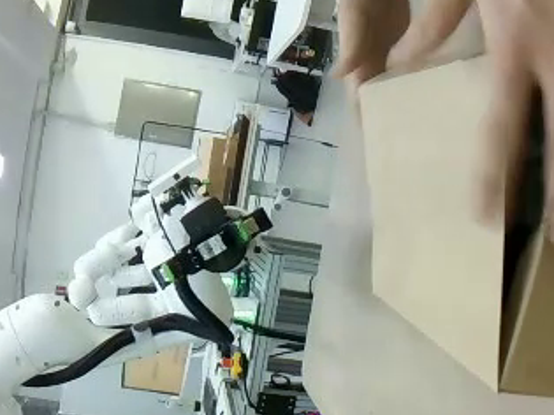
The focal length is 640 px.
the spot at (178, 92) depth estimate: 593.1 cm
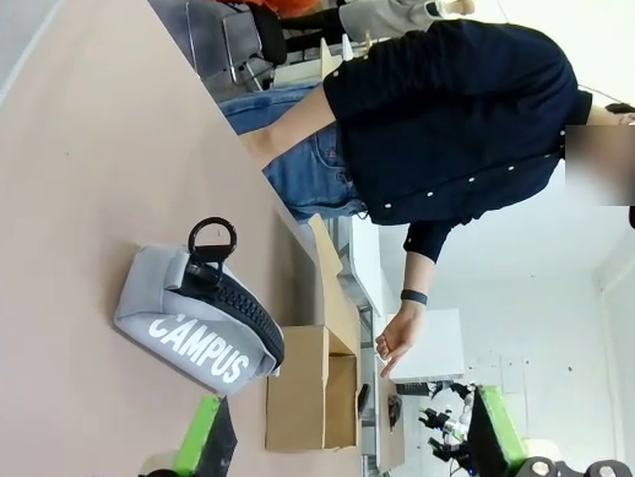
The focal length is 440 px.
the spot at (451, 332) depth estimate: 238.3 cm
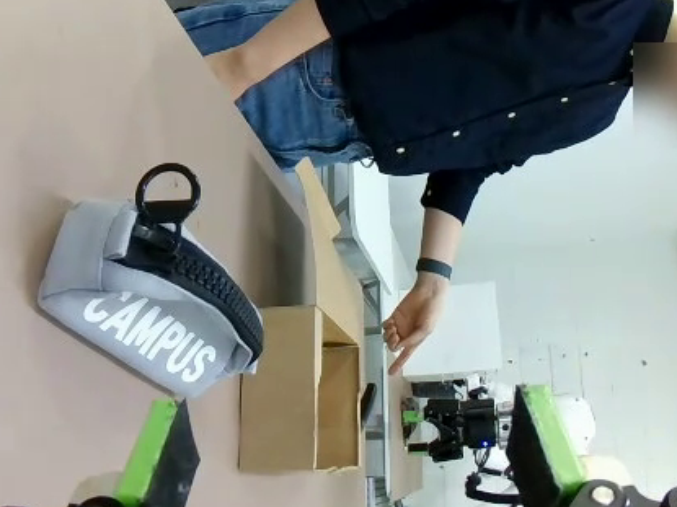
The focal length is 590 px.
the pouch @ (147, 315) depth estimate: 40.0 cm
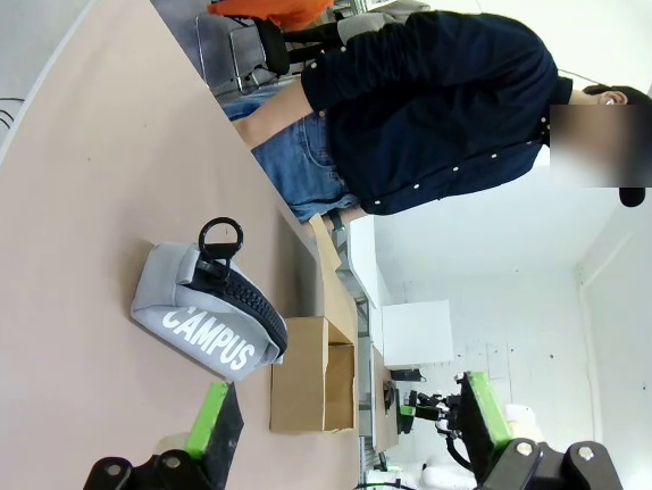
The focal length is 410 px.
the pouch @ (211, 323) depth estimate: 40.6 cm
